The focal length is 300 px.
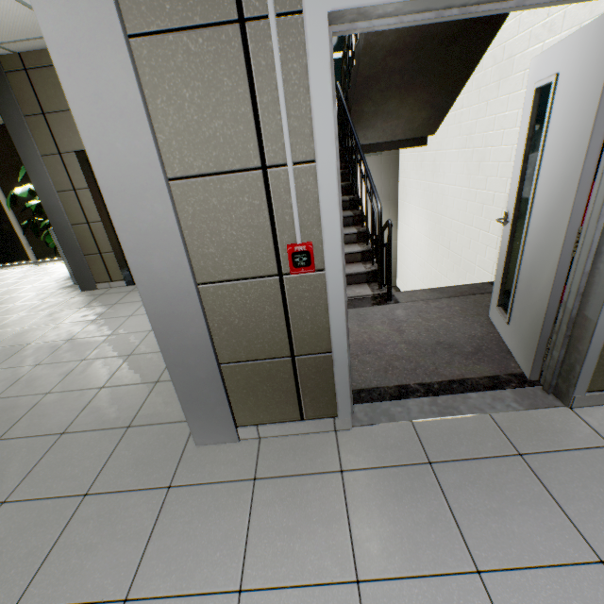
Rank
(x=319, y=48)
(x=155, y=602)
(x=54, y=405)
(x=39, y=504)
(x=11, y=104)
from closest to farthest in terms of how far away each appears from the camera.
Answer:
(x=319, y=48) → (x=155, y=602) → (x=39, y=504) → (x=54, y=405) → (x=11, y=104)

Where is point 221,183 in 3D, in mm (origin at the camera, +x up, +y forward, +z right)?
(529, 1350, -361)

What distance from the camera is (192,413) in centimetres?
188

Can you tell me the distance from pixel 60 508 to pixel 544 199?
3478 mm

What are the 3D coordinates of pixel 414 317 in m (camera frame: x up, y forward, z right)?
(-0.16, 3.17, 1.19)

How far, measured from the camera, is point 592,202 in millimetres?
1620

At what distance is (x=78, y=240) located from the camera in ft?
16.1

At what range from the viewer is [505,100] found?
3326 millimetres

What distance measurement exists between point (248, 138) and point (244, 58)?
0.27 metres

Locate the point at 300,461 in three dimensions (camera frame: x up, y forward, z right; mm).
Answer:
(-956, 1805, -8)

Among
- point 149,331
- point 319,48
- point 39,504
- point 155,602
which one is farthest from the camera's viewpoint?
point 149,331

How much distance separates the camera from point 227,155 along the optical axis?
1303mm

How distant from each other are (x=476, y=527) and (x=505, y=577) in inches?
7.4

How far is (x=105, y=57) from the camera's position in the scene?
1130mm

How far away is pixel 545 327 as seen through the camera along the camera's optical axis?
6.51 ft

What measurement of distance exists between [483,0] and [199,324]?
6.04 ft

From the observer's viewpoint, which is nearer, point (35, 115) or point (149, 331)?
point (149, 331)

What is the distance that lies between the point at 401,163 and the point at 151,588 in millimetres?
7618

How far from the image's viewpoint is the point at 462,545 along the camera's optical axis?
1.34m

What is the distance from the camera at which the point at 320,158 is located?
1.30 m

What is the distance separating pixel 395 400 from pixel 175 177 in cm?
194

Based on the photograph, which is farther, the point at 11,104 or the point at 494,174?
the point at 11,104
